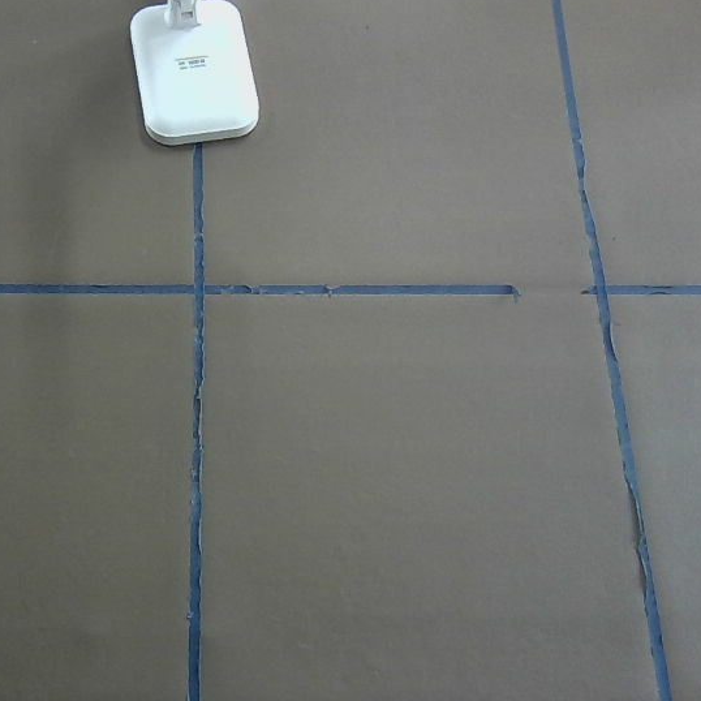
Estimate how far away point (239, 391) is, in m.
0.86
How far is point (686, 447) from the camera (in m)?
0.85
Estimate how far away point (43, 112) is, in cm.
97.7
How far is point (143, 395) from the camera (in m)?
0.86
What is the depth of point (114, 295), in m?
0.90
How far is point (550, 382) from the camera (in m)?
0.87
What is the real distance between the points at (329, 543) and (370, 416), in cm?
12.9
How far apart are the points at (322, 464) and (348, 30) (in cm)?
51.4
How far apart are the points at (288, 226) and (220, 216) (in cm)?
7.0
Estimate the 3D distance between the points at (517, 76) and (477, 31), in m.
0.07
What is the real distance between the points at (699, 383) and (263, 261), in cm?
43.6
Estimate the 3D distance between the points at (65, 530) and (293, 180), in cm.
42.8
